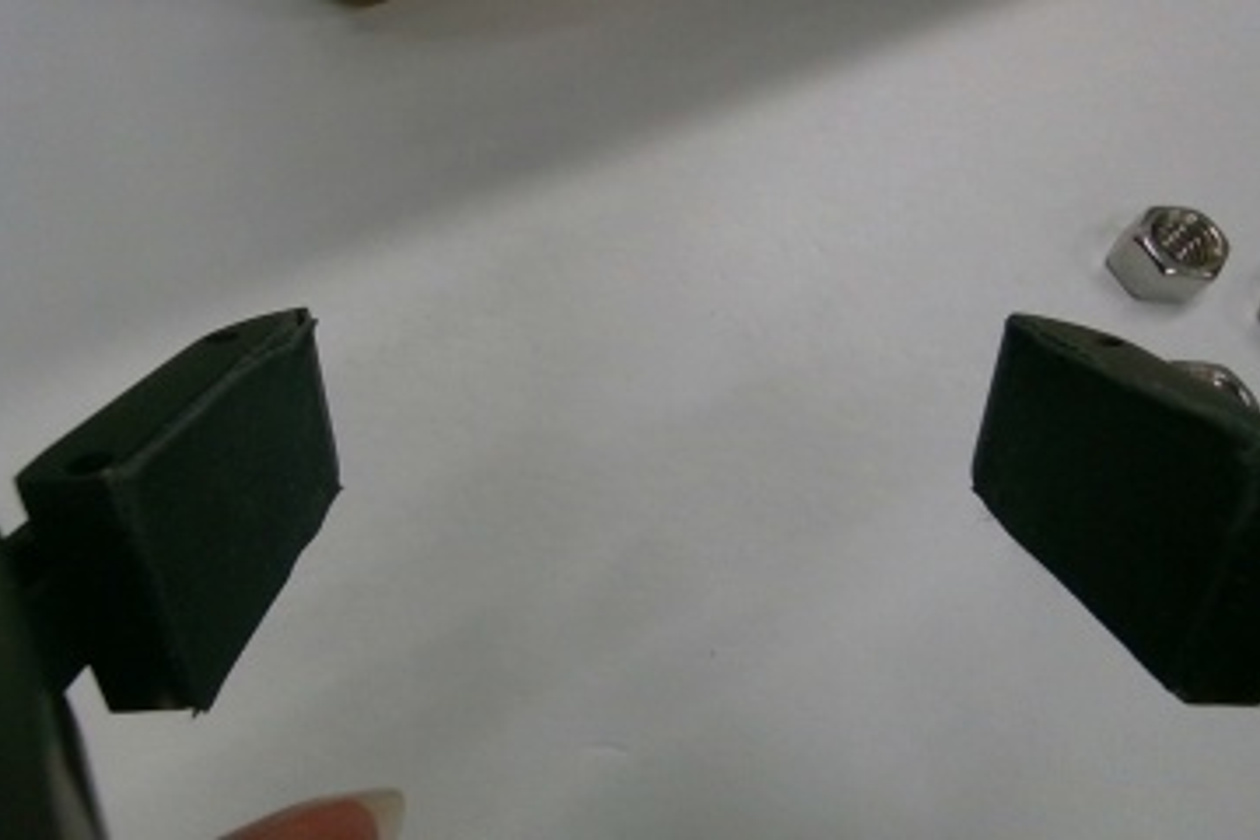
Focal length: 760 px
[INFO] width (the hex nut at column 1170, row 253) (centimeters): 2.4
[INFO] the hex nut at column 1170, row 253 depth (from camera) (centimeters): 18.2
